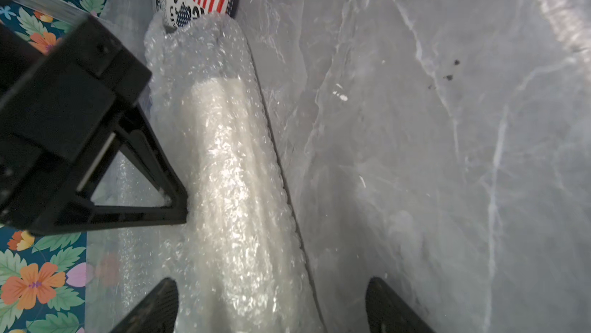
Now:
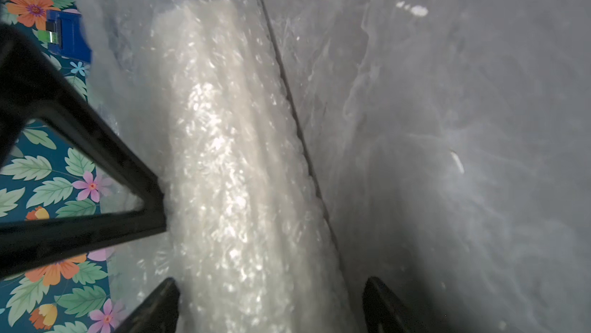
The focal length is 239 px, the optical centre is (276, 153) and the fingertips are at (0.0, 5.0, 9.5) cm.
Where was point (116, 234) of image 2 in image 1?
[158, 218]
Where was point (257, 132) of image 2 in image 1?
[256, 157]
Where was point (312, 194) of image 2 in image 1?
[285, 200]
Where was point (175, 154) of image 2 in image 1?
[203, 167]
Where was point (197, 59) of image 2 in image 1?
[222, 112]
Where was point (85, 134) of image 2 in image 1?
[150, 151]
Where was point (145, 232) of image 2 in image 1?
[171, 221]
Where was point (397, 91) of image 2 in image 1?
[333, 140]
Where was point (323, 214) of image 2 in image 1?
[292, 213]
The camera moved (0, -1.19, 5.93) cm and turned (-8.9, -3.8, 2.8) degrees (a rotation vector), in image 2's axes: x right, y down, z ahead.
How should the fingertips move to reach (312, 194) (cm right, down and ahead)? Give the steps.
Same point in image 1: (285, 200)
Lens distortion: small, but non-square pixels can throw off triangulation
Depth by eye ≈ 11.3 cm
Right of the camera = (x - centre x) * depth / focal length = (312 - 276) * 11.3 / 239 = 1.7 cm
Down from the camera = (y - centre y) * depth / focal length = (194 - 153) * 11.3 / 239 = 1.9 cm
Offset = (right, down, depth) - fingertips = (1.7, 1.9, 11.3) - (0.0, 5.0, 9.5) = (1.7, -3.1, 1.8) cm
Between the fingers? no
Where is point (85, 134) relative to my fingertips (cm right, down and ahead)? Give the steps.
Same point in image 1: (150, 151)
Lens distortion: small
Corrected for the turn = (150, 151) rotated by (8.9, 3.8, -2.8) degrees = (167, 120)
Parallax in x = 167 - 85 = 82 px
Pixels from centre = 167 - 276 = -109 px
Depth = (focal length * move right - pixels from centre * move ahead) / parallax = (239 * 0 - (-109) * 5.93) / 82 = (0 - (-646.37)) / 82 = 646.37 / 82 = 7.9 cm
Right of the camera = (x - centre x) * depth / focal length = (85 - 276) * 7.9 / 239 = -6.3 cm
Down from the camera = (y - centre y) * depth / focal length = (134 - 153) * 7.9 / 239 = -0.6 cm
Offset = (right, down, depth) - fingertips = (-6.3, -0.6, 7.9) - (0.0, 5.0, 9.5) = (-6.3, -5.6, -1.6) cm
Between the fingers? no
